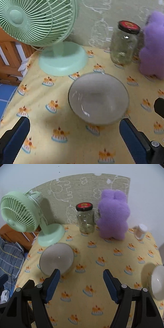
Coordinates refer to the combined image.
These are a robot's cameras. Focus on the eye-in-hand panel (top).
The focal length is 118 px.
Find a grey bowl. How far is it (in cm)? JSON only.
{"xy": [98, 97], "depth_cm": 26.9}
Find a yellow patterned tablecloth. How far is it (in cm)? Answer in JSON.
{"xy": [76, 158], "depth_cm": 21.8}
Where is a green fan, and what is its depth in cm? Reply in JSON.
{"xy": [34, 6], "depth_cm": 15.8}
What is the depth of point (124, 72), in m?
0.363
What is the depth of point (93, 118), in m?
0.210
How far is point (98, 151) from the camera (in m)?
0.225
